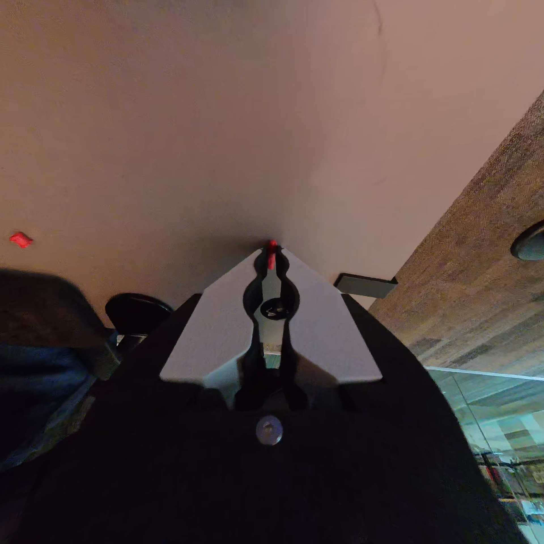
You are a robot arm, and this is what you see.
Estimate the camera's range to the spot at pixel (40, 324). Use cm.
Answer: 21.0
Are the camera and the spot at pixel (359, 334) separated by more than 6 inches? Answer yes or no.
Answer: No
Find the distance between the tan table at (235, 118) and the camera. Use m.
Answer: 0.105
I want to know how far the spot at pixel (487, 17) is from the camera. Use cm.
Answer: 8.2
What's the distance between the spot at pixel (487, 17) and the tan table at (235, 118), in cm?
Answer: 9.8
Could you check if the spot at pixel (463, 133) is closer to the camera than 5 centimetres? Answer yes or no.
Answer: No
